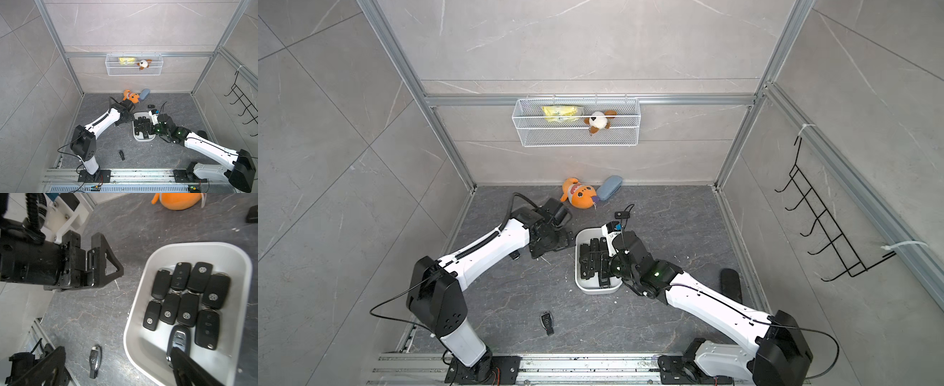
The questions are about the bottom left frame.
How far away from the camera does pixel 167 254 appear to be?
10.38 inches

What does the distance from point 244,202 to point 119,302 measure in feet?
1.218

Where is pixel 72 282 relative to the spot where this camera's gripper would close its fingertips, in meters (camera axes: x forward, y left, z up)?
(0.029, 0.060, 0.059)

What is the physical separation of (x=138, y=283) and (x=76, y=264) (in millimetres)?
221

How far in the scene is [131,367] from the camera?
0.868ft

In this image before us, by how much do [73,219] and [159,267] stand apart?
215 mm

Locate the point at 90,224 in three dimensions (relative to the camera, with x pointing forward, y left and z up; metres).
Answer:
(0.601, 0.225, 0.345)

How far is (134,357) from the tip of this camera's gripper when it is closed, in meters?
0.143

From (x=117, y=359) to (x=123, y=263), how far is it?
27.5 cm

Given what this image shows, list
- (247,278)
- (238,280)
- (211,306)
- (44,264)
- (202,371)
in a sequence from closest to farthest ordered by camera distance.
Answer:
(202,371)
(44,264)
(247,278)
(238,280)
(211,306)

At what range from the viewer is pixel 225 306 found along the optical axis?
0.711 ft

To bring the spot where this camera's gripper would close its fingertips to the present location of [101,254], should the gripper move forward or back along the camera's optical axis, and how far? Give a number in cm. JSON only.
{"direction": "forward", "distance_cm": 4.2}

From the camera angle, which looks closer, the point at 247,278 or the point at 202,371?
the point at 202,371

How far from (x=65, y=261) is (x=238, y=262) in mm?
266

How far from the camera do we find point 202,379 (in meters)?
0.064

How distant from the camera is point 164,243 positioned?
332 millimetres

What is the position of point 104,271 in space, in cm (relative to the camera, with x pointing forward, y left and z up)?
(14.2, 3.4, 2.2)

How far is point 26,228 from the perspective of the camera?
108 millimetres

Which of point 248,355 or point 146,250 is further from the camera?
point 146,250

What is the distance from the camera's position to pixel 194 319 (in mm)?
224

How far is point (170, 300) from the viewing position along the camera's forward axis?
25.6 cm

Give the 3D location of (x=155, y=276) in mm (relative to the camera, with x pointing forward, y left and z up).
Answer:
(288, -67, 32)

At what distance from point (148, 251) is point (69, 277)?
27.9 centimetres

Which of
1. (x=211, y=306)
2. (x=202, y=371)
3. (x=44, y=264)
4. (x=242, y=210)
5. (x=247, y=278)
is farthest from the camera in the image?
(x=242, y=210)

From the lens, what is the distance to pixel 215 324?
20.9 centimetres

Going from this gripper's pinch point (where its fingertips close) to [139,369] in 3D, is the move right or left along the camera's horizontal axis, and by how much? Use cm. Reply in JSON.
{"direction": "right", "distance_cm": 2.5}

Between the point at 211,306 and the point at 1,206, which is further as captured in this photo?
the point at 211,306
